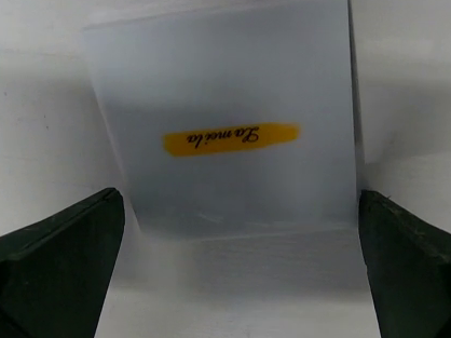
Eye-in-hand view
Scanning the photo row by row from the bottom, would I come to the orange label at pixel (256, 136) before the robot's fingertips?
No

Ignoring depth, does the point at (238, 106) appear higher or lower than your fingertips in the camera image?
Higher

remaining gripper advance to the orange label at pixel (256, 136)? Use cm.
Approx. 0.8 centimeters

